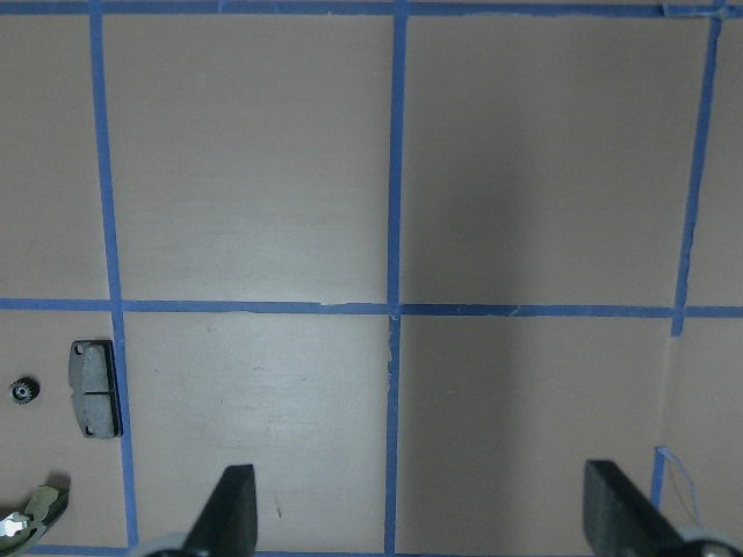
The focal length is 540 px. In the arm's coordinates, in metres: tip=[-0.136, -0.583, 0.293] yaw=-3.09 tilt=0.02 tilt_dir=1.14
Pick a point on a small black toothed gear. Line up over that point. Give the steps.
Small black toothed gear: pixel (27, 388)
Spot straight below the gripper: (395, 300)
Error right in the image ≈ -0.323 m
Error up in the image ≈ -0.068 m
Image right, in the arm's axes = (cos(yaw), sin(yaw)) = (cos(-3.09), sin(-3.09)) = (-0.999, -0.052)
Image up, in the arm's axes = (-sin(yaw), cos(yaw)) = (0.052, -0.999)
Move = error right · image right + error up · image up = -0.323 · (-0.999, -0.052) + (-0.068) · (0.052, -0.999) = (0.319, 0.085) m
Target = tip + move = (-0.136, -0.583) + (0.319, 0.085) = (0.183, -0.498) m
Length of the move = √(0.319² + 0.085²) = 0.330 m
Lined up before moving (within 0.02 m)? 0.330 ≥ 0.02, so no
